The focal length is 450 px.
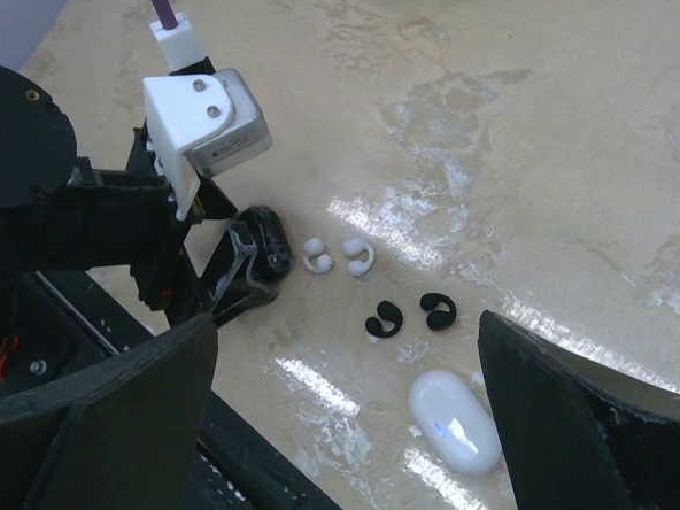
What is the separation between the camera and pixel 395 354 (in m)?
0.313

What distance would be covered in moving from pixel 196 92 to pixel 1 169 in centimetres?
8.9

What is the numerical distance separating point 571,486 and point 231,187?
368 millimetres

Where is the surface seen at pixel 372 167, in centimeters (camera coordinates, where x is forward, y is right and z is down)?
(36.2, 2.6, -7.0)

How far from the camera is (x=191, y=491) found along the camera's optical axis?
1.096 feet

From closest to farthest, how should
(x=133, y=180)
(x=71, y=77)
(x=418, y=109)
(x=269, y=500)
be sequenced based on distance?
1. (x=133, y=180)
2. (x=269, y=500)
3. (x=418, y=109)
4. (x=71, y=77)

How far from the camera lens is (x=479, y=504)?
26.9 centimetres

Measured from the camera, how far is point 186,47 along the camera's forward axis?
0.224m

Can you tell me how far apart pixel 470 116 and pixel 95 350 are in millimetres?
378

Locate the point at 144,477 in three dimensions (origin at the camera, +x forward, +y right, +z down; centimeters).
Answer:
(9.5, -4.2, 4.8)

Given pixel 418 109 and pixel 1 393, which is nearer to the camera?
pixel 418 109

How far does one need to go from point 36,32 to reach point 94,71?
0.147m

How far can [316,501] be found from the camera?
305 mm

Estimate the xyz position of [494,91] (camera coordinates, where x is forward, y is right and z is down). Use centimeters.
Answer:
(34.3, 11.8, -12.4)

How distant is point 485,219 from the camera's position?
0.317m

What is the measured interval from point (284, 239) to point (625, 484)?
0.304 m

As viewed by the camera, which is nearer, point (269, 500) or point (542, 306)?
point (542, 306)

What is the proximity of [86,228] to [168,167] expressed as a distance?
2.08 inches

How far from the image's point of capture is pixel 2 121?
17.0 cm

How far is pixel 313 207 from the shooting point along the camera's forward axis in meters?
0.371

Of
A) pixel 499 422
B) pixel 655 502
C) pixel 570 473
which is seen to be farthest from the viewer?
pixel 499 422

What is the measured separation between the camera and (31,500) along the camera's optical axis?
64 mm
